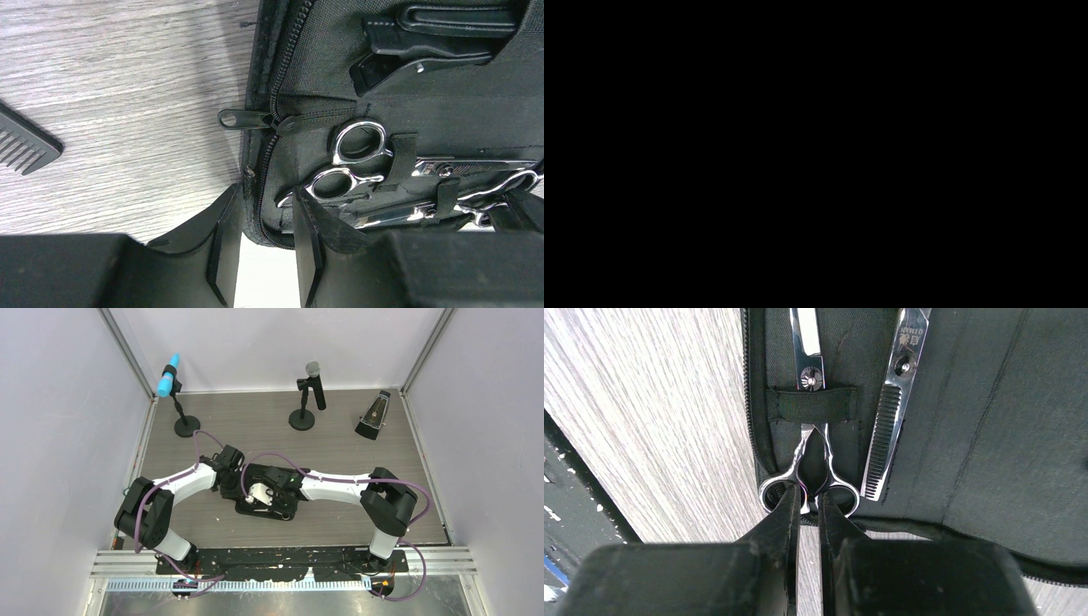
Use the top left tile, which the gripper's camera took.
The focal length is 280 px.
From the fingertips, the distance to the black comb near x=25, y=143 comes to 10.7cm.
